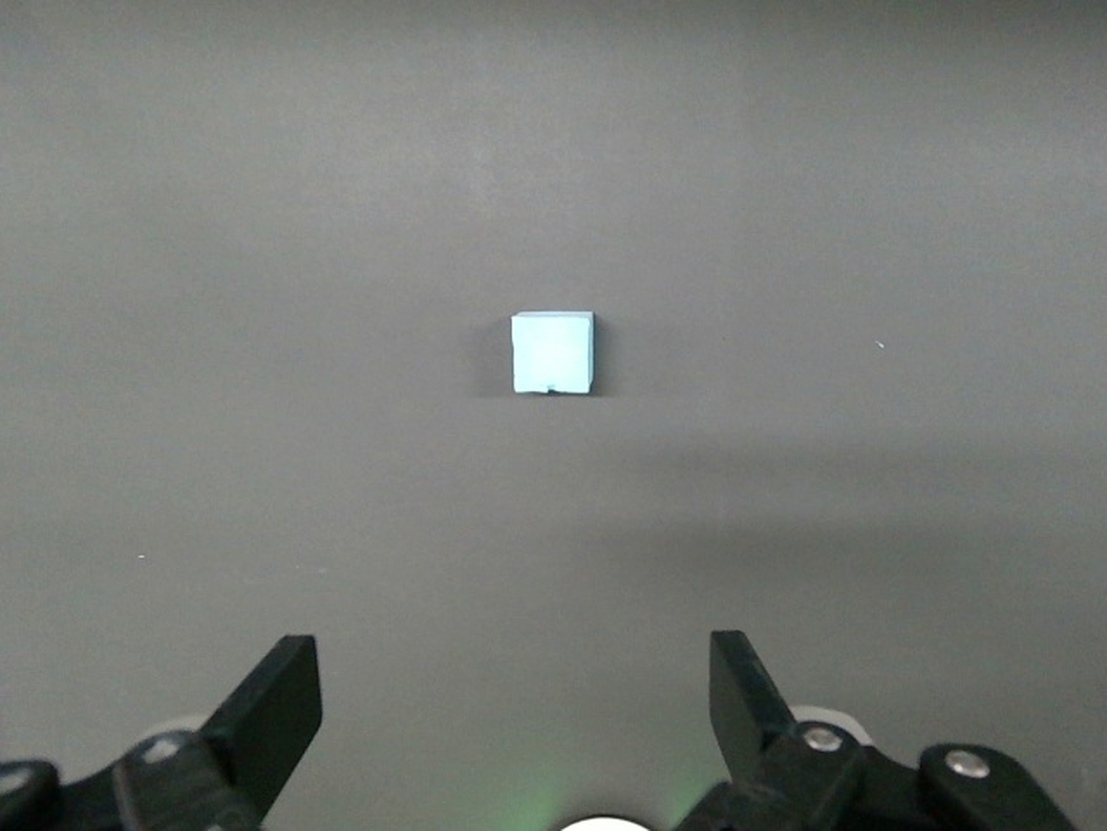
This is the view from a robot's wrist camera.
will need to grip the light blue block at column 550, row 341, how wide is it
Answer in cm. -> Maybe 6.1 cm.
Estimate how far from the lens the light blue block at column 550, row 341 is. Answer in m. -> Roughly 0.521 m.
